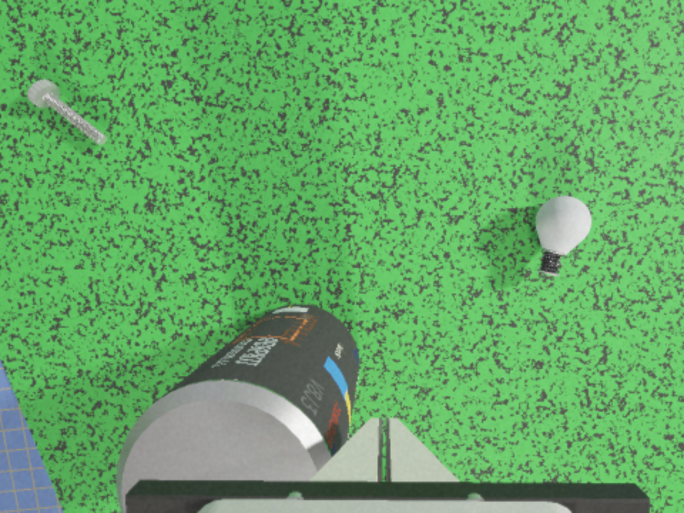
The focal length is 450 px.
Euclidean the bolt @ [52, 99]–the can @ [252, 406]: 0.21 meters
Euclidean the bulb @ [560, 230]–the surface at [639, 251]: 0.06 meters
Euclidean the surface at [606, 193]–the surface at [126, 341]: 0.28 meters
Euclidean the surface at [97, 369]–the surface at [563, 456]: 0.27 meters
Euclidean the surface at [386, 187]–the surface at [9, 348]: 0.23 meters
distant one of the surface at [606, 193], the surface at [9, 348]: the surface at [9, 348]
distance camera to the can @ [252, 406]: 0.13 meters
